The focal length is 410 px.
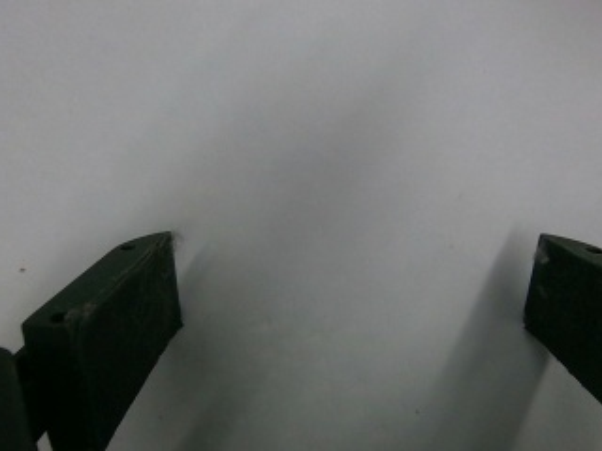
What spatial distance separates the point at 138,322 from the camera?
7.1 cm

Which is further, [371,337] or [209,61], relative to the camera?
[209,61]

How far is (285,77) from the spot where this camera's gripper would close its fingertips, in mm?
53

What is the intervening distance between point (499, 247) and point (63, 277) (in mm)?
110

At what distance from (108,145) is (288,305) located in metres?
0.065

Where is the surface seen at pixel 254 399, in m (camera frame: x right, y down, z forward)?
(-0.011, 0.040, 0.094)

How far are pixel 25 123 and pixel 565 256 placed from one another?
0.137 meters

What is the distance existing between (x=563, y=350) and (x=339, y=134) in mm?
72

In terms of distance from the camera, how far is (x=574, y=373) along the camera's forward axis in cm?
7.6

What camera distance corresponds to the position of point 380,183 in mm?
107

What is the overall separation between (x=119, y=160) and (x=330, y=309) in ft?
0.224

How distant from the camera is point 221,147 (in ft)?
0.364

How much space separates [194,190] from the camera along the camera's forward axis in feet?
0.355

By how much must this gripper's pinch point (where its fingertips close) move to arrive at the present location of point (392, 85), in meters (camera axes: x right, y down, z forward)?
(0.012, -0.047, 0.001)

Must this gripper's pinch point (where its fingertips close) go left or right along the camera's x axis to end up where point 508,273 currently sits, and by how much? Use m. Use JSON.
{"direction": "right", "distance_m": 0.038}

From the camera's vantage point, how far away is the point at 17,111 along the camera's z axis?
11.6cm

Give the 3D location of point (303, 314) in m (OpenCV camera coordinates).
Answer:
(0.001, 0.022, 0.099)

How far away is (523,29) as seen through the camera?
11.8 cm

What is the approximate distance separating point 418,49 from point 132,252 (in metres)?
0.095

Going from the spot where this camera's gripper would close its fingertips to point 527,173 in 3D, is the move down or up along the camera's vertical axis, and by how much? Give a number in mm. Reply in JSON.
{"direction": "up", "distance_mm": 21}

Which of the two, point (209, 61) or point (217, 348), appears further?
point (209, 61)

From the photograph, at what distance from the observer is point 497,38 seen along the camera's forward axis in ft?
0.384

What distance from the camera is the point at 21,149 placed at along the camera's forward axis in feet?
0.371

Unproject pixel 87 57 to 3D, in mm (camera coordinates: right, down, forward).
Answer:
(-62, -49, 120)
